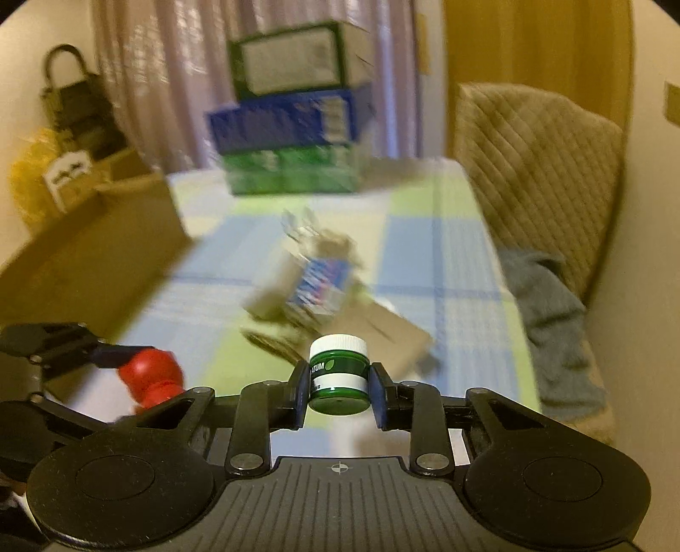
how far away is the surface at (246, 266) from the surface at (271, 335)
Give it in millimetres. 144 millimetres.
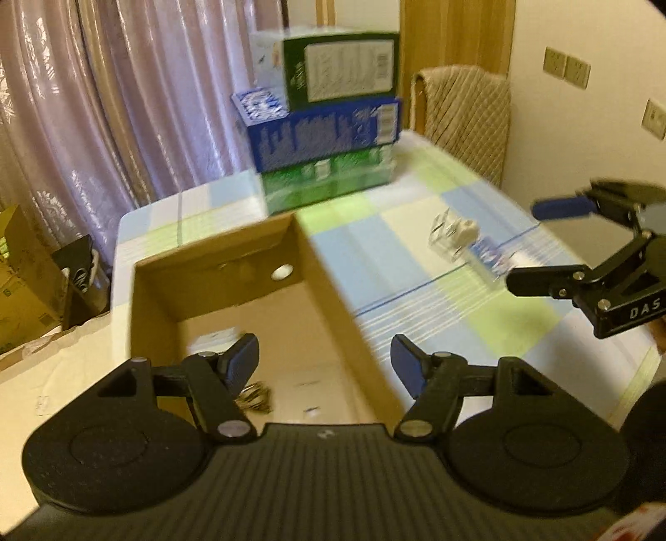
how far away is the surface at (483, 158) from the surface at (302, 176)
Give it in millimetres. 705 millimetres.
